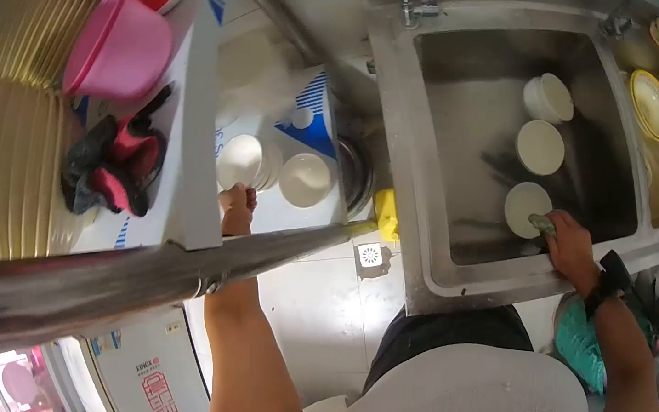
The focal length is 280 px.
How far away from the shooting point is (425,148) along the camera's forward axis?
1.370ft

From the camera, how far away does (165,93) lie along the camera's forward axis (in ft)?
0.687

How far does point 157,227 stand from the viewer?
20.5 centimetres

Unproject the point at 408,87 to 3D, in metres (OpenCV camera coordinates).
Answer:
(0.131, -0.199, 0.431)

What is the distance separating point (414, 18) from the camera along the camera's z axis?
413 mm

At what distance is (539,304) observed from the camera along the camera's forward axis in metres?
1.115

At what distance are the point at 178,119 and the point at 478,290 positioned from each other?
17.55 inches

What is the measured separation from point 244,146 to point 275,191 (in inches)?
4.69

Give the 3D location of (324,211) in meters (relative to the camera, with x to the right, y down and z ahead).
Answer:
(-0.010, 0.013, 0.622)

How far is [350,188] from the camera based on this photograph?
3.010 ft

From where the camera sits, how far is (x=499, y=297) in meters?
0.370

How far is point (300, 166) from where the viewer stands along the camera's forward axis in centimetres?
60.4

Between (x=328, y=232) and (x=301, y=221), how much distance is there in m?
0.137

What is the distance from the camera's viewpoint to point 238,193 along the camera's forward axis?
509 millimetres

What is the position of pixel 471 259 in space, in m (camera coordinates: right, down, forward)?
(0.242, 0.090, 0.433)
